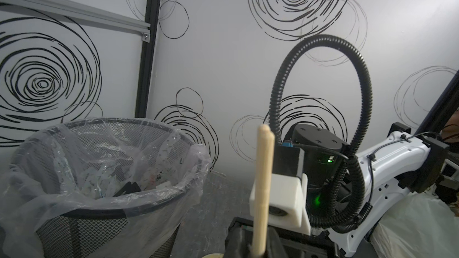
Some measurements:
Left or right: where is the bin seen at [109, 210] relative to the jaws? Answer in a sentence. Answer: The lateral correction needed for the bin seen at [109, 210] is to the left.
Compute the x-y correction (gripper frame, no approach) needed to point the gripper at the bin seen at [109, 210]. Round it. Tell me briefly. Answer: You'd move 16 cm to the left and 8 cm down.
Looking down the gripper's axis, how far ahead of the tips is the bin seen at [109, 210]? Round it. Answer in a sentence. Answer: The fingertips would draw level with the bin seen at [109, 210] after a forward move of 8 cm.
